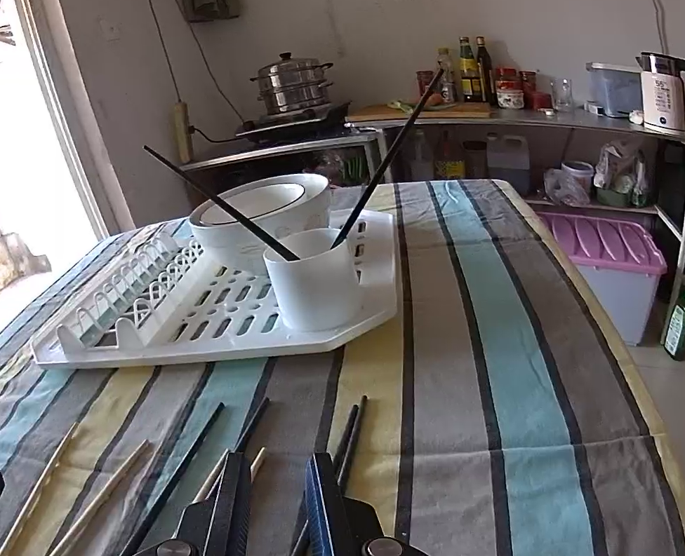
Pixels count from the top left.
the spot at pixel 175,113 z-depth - 55.6in
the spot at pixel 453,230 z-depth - 19.6in
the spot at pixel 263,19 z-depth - 62.0in
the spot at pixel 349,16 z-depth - 59.0in
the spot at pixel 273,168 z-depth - 60.9in
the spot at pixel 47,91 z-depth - 42.2in
